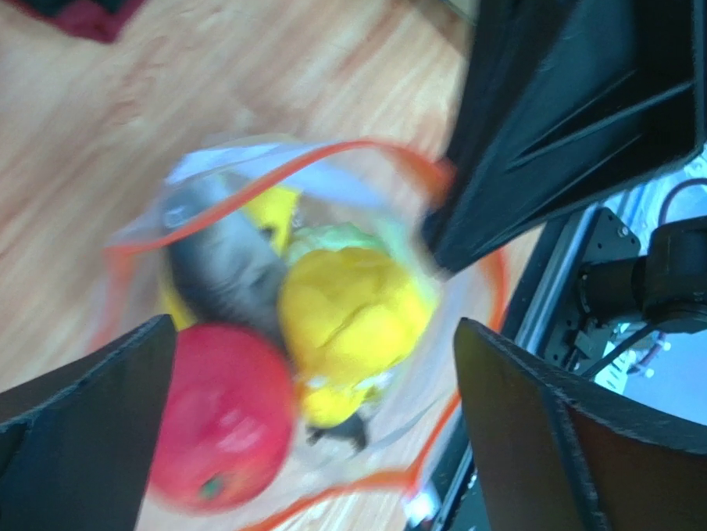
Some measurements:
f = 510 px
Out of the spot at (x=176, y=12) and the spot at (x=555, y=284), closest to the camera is the spot at (x=176, y=12).
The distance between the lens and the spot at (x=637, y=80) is 14.3 centimeters.
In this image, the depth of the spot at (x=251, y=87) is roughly 40.6 centimeters.
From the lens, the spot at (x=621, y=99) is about 14.3 centimeters away.
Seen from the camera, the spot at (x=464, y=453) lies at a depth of 45.6 centimeters.
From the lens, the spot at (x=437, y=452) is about 43.3 centimeters away.
